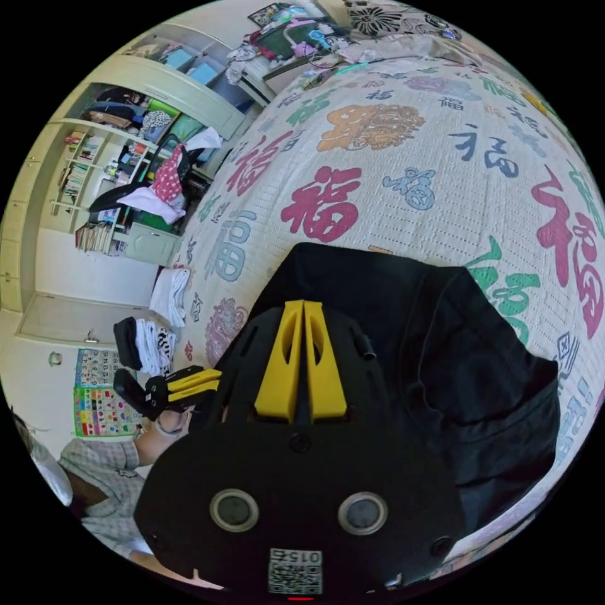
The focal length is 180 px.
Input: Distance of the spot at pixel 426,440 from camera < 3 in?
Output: no
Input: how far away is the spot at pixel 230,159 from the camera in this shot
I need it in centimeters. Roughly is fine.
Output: 42 cm
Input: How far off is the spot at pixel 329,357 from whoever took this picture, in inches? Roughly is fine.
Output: 3 in
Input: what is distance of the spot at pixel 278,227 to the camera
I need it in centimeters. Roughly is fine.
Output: 24 cm
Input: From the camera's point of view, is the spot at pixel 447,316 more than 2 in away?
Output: yes
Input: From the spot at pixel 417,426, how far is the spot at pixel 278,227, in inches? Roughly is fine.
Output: 11 in
